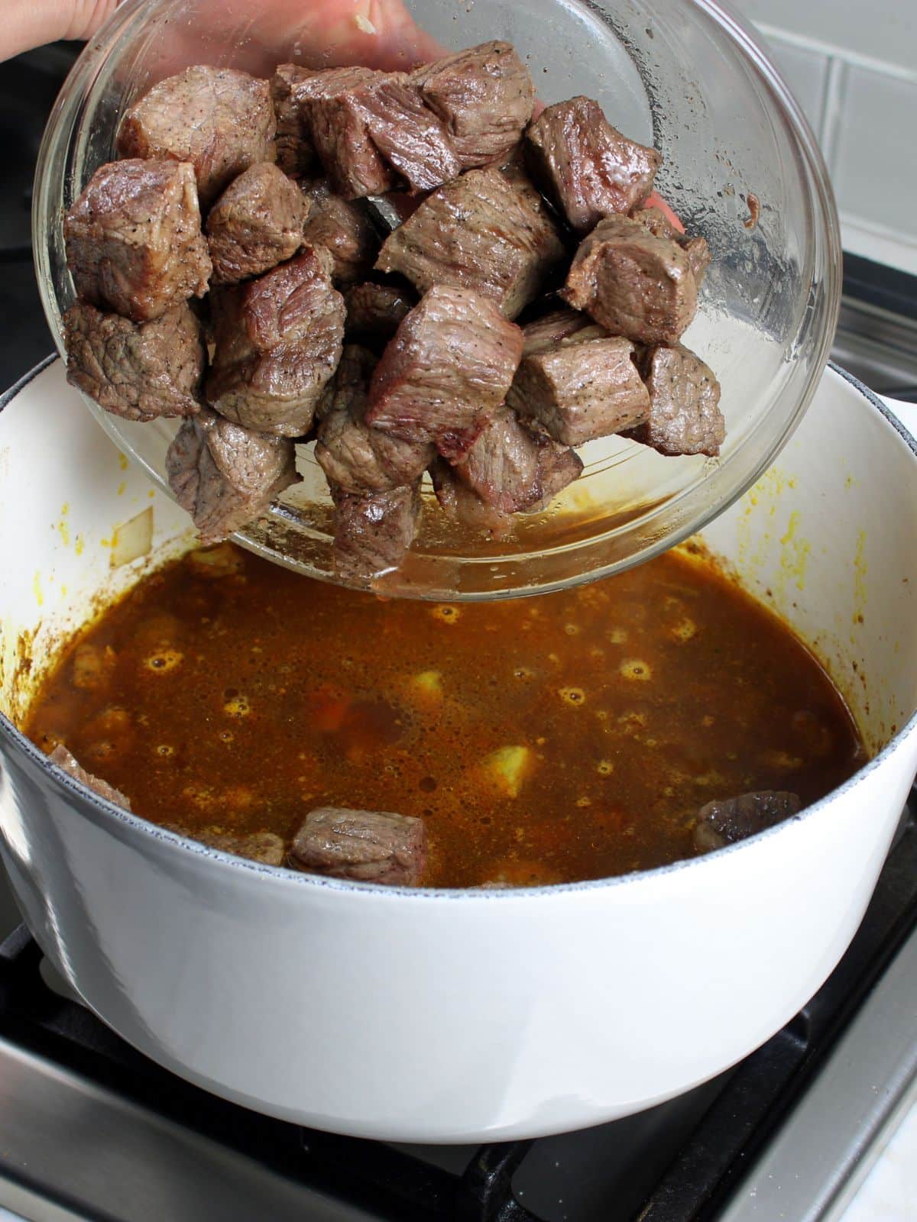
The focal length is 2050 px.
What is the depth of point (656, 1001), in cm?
45.2
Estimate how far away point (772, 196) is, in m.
0.55
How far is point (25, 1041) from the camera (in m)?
0.51
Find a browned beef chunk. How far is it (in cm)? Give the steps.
Pixel: (478, 242)
Endpoints: (385, 240), (562, 244)
Size in the image = √((562 − 385)² + (244 − 240)²) = 177 px
Actual size ≈ 4.4 cm
Distance from the camera = focal length × actual size ÷ size in the image = 2050 × 4.4 ÷ 177 = 51.0 cm
